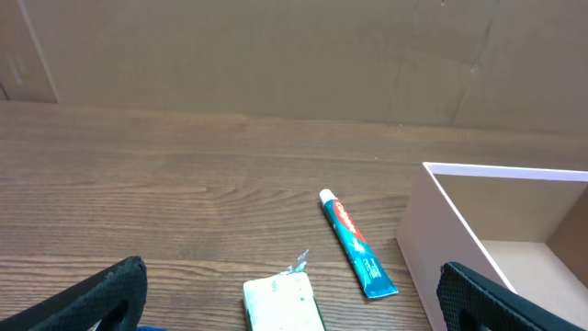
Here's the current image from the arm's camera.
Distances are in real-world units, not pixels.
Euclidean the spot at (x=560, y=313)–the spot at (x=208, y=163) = 0.438 meters
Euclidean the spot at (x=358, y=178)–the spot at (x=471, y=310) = 0.367 meters
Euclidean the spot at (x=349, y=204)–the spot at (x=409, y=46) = 0.339 meters
